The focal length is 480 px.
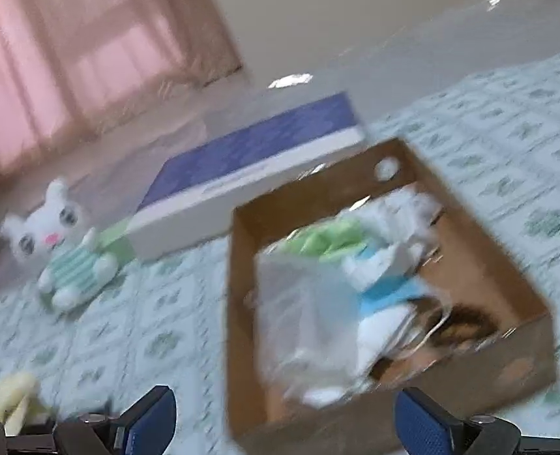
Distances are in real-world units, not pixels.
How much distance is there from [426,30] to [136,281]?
1083mm

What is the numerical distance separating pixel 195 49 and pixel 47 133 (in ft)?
2.646

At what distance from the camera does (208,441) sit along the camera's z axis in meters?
0.366

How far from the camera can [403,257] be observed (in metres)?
0.422

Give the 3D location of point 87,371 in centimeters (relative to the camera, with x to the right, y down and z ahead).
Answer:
(-22.6, 16.4, 52.0)

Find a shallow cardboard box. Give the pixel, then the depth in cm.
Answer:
(515,278), 30.1 cm

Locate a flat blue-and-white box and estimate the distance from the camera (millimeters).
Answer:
(248,167), 678 millimeters

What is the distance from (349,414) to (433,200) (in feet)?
0.977

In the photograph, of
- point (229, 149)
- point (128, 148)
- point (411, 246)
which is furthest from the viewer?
point (128, 148)

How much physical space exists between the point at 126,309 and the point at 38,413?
21.5 centimetres

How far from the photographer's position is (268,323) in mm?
362

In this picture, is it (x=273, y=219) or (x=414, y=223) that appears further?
(x=273, y=219)

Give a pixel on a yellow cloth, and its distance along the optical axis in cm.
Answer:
(0,399), 40.5 cm

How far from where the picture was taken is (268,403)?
369 mm

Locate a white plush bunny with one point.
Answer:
[66,246]

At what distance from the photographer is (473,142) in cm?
59.9

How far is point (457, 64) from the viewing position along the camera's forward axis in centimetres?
91.9

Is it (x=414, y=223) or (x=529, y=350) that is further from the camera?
(x=414, y=223)

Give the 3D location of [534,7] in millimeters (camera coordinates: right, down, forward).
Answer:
(714, -646, 1156)

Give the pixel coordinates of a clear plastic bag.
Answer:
(300, 311)

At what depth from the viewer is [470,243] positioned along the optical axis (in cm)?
41.3

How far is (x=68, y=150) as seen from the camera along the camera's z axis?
84.55 inches
